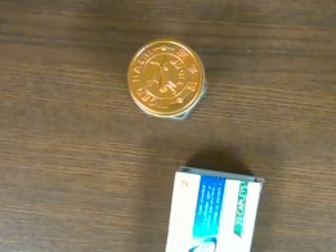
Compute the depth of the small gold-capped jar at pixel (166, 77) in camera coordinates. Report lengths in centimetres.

About 21.2 cm

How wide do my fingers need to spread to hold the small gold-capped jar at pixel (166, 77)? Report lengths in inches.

About 1.6 in

